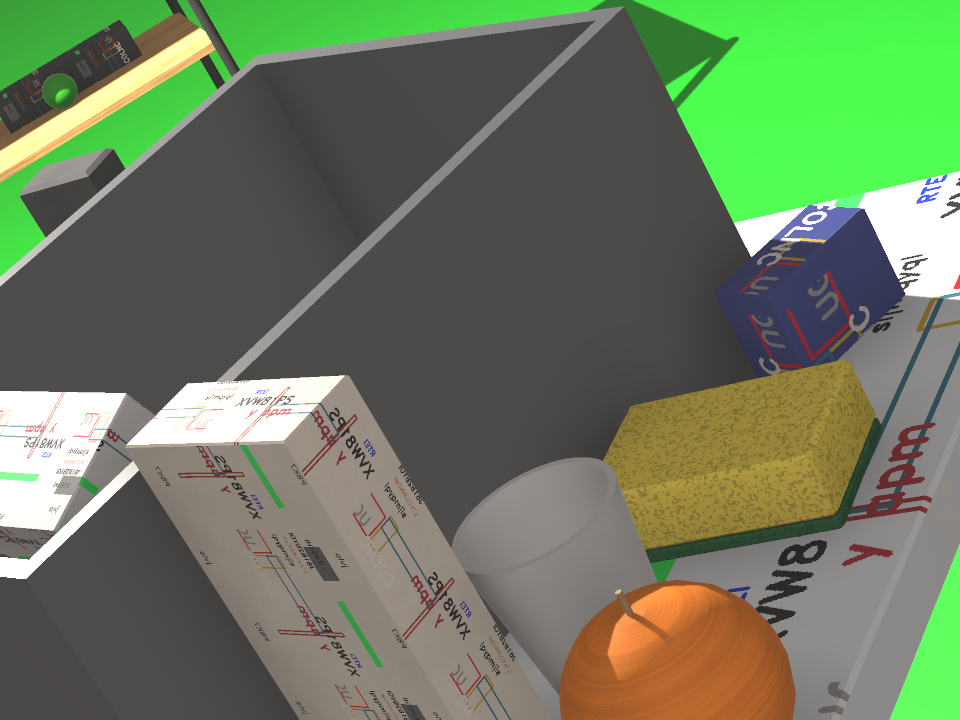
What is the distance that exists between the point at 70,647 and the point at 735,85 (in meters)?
2.641

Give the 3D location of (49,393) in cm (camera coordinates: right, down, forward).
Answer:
(-16.9, 1.3, 106.5)

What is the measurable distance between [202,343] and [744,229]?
0.272 meters

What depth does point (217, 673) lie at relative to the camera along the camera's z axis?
1.023m

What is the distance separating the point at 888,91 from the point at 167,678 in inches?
94.79

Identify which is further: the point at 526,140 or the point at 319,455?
the point at 526,140

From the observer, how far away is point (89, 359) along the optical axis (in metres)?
1.283

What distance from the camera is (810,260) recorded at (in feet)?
3.836

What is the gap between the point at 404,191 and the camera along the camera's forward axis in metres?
1.339

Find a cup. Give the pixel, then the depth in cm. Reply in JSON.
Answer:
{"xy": [565, 573], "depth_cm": 98.2}

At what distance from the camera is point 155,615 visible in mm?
1004

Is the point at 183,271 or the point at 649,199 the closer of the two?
the point at 649,199

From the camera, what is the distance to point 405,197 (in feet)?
4.403

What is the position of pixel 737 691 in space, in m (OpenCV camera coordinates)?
(0.087, 0.112, 0.919)

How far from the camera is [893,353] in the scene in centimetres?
116.7

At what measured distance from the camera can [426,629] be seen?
97.2cm

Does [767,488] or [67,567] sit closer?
[67,567]

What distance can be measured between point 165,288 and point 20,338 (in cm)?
8.6

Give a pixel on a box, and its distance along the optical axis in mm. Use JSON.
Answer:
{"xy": [810, 291], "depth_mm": 1171}
